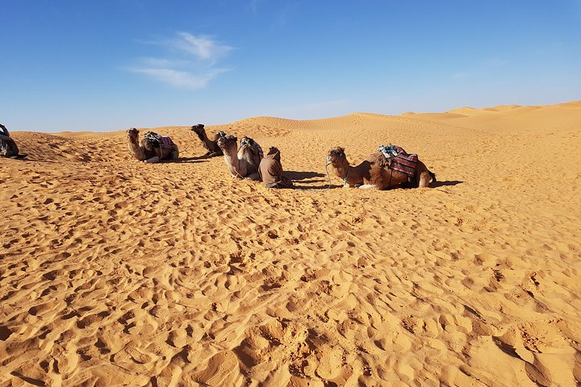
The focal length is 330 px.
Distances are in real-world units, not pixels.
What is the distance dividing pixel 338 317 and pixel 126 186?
595 cm

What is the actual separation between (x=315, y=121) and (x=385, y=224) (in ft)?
81.9

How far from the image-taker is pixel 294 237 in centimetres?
519

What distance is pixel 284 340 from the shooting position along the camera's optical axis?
2.91 m

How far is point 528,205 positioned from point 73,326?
751 cm

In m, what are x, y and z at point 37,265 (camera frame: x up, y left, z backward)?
(-0.90, 3.15, -4.09)

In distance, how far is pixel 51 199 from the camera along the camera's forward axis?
20.2ft

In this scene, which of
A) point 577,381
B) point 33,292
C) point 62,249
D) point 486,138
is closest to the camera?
point 577,381

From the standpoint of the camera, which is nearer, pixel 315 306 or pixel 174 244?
pixel 315 306

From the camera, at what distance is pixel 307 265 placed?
4234mm

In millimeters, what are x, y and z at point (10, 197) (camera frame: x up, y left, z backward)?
(-83, 5234, -6145)

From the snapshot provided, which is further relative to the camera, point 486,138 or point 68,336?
point 486,138

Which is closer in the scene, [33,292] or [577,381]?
[577,381]

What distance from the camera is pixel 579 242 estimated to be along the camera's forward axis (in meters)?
4.67

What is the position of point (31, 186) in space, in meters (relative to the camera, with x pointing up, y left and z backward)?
(0.14, 5.33, -6.74)

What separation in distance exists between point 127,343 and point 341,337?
6.19 ft

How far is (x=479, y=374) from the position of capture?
8.09 feet

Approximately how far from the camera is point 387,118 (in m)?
28.2

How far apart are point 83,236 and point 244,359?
11.8 feet

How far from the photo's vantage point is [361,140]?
696 inches

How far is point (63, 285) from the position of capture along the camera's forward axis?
3.72m

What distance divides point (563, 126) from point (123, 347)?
94.2 ft

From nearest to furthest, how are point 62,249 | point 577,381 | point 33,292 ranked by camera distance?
point 577,381, point 33,292, point 62,249
